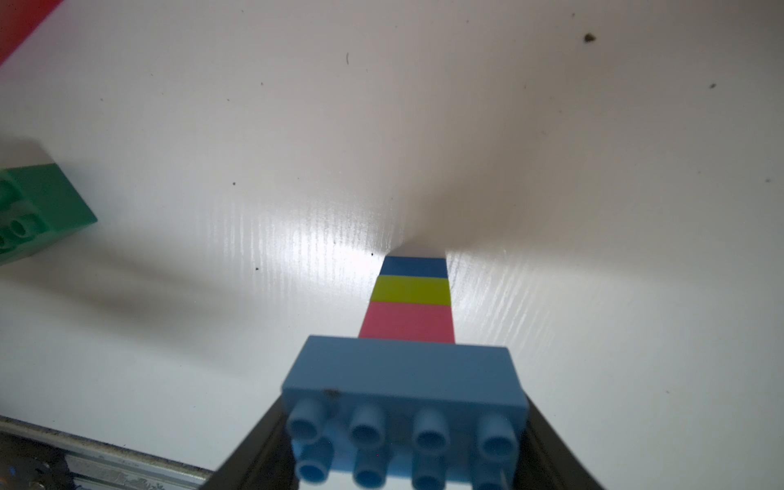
How far left or right of the fingertips is the part-built spoon located at [410, 297] (millimeters)?
=> 5 right
Measure how far the long light-blue brick located at [403, 377] is from the gripper's fingertips. Give it in millimeters.
=> 36
how much up/down does the arm need to go, in the gripper frame, to face the part-built spoon located at [410, 297] straight on
Give it in millimeters.
=> 22 up
